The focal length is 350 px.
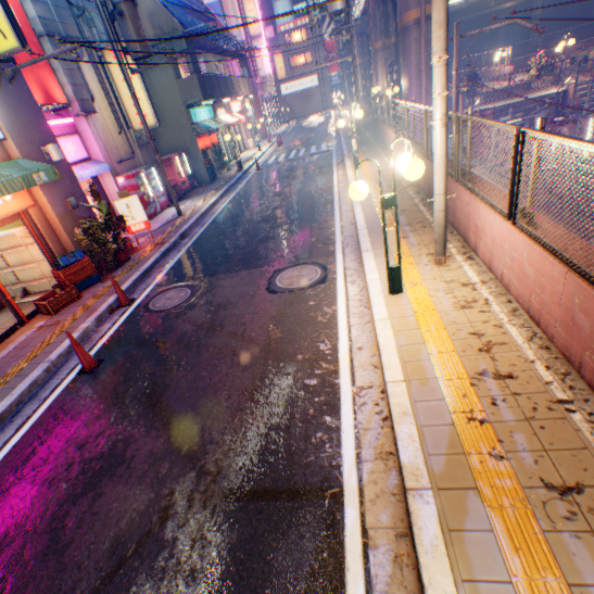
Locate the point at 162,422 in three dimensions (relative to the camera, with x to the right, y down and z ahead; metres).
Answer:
(-1.93, 1.81, 4.79)

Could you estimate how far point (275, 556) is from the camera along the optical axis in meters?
3.03

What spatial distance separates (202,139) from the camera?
22.4 m

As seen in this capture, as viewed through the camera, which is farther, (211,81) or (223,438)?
(211,81)

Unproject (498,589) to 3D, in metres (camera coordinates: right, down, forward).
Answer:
(1.42, 2.06, 2.42)

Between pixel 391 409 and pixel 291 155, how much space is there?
24.0m

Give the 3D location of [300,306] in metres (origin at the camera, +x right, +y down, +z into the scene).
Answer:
(0.05, 0.21, 6.79)

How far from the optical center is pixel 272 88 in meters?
48.9

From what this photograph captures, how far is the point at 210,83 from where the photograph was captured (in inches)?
827

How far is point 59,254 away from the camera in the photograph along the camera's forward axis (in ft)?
32.1

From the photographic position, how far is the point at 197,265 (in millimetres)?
10092

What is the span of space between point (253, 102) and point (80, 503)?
41812 mm

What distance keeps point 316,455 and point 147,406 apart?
285 centimetres

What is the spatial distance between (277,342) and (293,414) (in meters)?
1.66

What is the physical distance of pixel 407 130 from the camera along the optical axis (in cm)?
1110

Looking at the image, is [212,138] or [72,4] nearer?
[72,4]

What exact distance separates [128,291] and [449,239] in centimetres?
799

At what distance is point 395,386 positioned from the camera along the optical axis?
13.9 feet

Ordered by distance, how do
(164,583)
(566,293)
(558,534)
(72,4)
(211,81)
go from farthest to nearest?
1. (211,81)
2. (72,4)
3. (566,293)
4. (164,583)
5. (558,534)

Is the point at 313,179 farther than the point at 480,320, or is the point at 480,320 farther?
the point at 313,179

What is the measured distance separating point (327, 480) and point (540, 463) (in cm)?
194

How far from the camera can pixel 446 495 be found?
9.93 ft

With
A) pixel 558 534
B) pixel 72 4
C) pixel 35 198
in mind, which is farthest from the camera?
pixel 72 4
